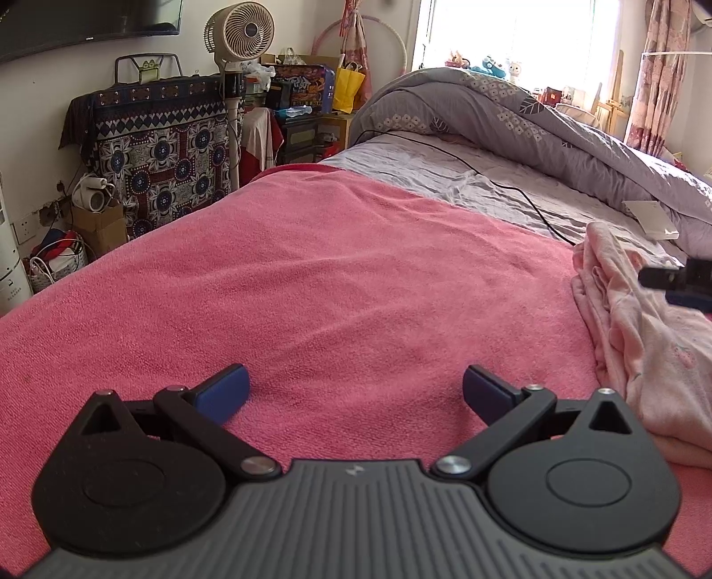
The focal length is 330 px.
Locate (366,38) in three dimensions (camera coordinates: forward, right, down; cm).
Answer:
(187.7, 6.1, -179.0)

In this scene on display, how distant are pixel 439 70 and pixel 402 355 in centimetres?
95.3

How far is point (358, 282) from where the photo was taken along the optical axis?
0.718 feet

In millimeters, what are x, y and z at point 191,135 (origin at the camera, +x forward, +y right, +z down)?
(1066, -641, -595)

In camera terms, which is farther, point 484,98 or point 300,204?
point 484,98

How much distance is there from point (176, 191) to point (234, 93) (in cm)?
46.2

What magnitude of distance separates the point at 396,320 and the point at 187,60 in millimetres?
1609

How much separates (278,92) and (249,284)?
1.60 meters

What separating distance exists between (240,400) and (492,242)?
0.948 ft

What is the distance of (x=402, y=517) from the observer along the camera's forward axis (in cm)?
4.6

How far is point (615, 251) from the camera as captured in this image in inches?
8.70

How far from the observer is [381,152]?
0.61 m

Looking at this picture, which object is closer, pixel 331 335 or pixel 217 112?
pixel 331 335

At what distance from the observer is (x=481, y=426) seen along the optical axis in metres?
0.14

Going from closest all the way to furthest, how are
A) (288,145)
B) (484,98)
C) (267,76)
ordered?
(484,98) → (267,76) → (288,145)

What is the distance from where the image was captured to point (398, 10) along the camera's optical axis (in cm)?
171.6

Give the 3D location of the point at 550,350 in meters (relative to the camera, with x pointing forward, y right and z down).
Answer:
(0.192, 0.128, 0.040)

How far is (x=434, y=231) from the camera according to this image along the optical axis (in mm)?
322

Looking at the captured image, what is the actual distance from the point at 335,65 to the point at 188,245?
2.13m

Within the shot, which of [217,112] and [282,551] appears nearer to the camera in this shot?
[282,551]

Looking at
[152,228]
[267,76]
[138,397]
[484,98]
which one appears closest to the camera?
[138,397]

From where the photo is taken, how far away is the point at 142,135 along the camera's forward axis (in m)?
0.87

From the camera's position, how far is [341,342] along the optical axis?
6.60 inches
